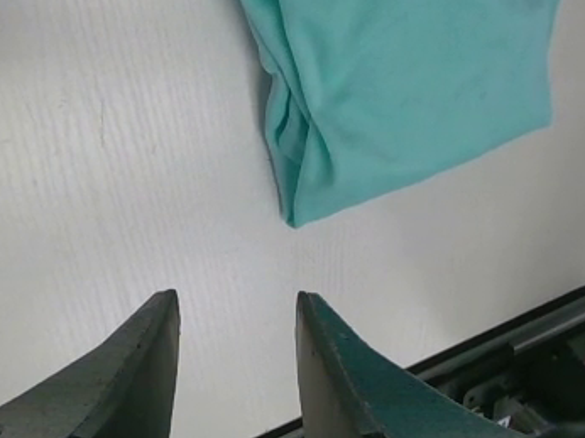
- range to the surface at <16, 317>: 34.1 centimeters
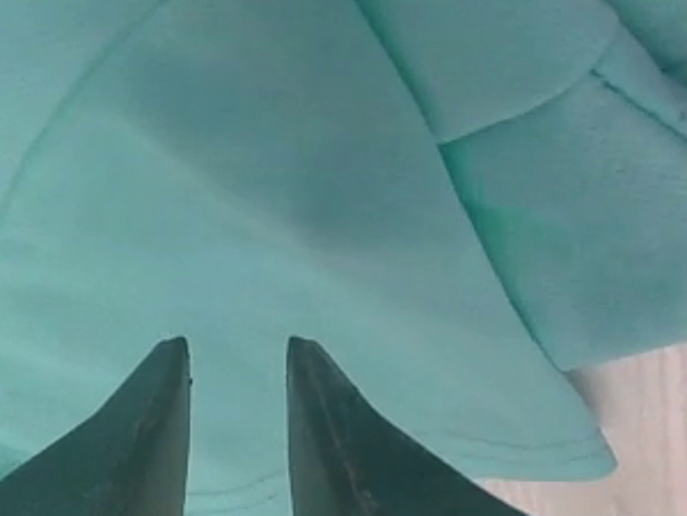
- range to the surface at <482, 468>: 21.1 centimeters
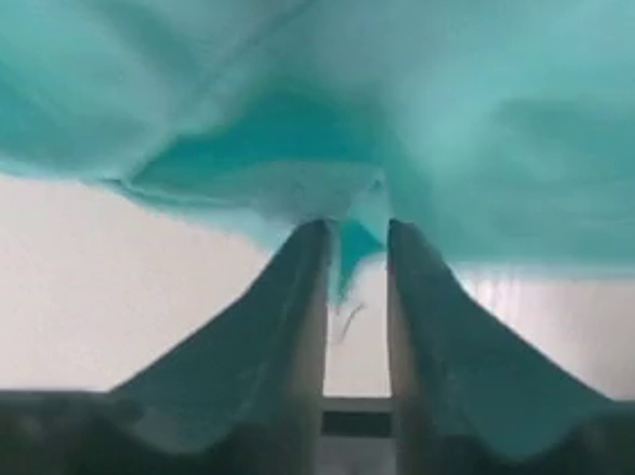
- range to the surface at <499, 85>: 16.7 centimeters
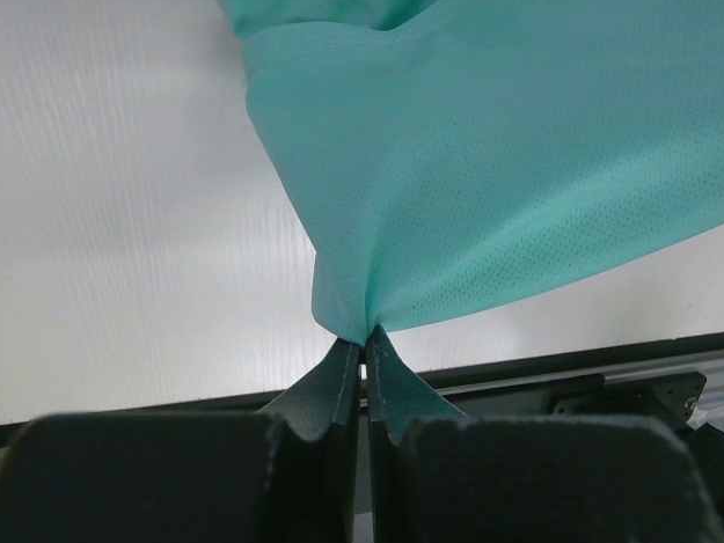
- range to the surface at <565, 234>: 13.6 centimeters
